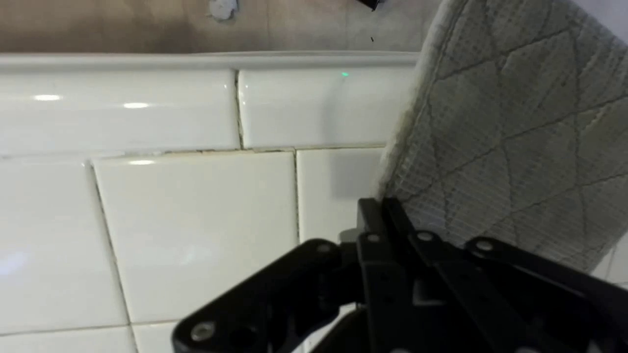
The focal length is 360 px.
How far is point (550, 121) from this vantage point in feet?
0.573

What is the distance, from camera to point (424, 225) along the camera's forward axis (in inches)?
6.97

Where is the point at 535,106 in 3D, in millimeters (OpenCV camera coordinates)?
(102, -34, 168)

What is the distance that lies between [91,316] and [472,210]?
239 millimetres

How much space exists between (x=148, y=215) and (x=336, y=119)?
0.123 m

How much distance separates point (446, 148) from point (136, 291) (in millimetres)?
203

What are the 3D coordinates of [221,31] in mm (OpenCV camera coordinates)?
(-288, -446, 1087)

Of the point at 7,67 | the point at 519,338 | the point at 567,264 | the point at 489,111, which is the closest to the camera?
the point at 519,338

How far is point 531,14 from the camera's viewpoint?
0.480 ft

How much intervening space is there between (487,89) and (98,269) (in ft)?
0.775

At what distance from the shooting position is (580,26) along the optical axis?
156 millimetres

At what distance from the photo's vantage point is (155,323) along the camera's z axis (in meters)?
0.237

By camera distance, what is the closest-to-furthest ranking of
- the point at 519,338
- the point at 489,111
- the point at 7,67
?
the point at 519,338 < the point at 489,111 < the point at 7,67

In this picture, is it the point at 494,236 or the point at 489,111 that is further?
the point at 494,236

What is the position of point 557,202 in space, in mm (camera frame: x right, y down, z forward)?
(132, 13, 198)

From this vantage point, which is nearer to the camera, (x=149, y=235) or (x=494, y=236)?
(x=494, y=236)

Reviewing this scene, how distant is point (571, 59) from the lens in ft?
0.531

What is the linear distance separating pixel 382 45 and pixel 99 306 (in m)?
1.109

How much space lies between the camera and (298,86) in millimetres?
198

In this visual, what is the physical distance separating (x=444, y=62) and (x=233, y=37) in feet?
3.521

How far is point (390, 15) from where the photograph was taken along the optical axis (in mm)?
1115

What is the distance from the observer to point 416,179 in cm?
16.4

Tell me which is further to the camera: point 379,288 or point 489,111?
point 489,111
